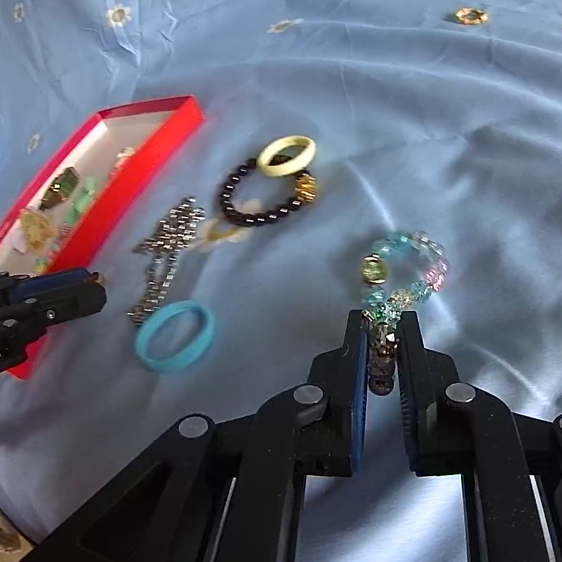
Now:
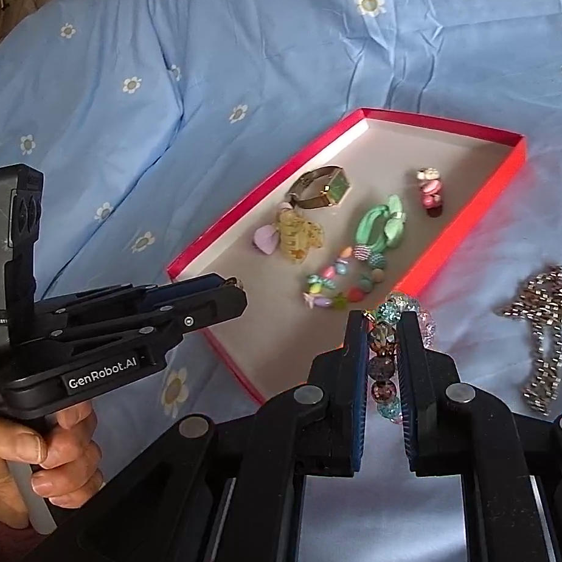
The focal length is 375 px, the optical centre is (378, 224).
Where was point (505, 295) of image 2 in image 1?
[144, 236]
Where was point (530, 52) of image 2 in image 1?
[247, 22]
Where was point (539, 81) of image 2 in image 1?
[241, 46]
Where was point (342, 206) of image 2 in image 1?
[71, 199]
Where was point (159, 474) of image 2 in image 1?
on the gripper
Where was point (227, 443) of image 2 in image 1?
on the gripper
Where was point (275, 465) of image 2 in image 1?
on the gripper
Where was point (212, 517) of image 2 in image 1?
on the gripper
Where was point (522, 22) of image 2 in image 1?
out of view
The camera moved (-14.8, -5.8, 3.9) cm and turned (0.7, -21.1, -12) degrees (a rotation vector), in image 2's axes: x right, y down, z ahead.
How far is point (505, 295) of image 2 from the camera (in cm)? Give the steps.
Match in image 1: (144, 236)
Lens distortion: too large to triangulate
Depth ≈ 22.3 cm
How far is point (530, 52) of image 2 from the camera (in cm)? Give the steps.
Match in image 1: (247, 22)
Lens distortion: too large to triangulate
Depth ≈ 41.8 cm
